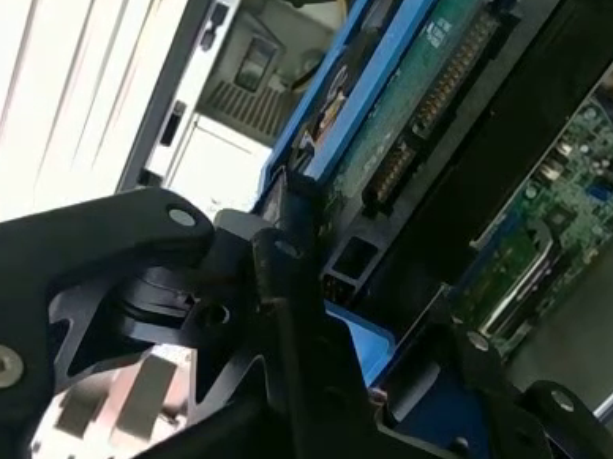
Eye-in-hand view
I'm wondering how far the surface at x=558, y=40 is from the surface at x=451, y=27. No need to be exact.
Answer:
2 cm or so.
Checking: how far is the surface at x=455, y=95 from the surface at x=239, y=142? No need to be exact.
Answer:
My estimate is 23 cm.
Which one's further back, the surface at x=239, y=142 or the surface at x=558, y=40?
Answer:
I'd go with the surface at x=239, y=142.
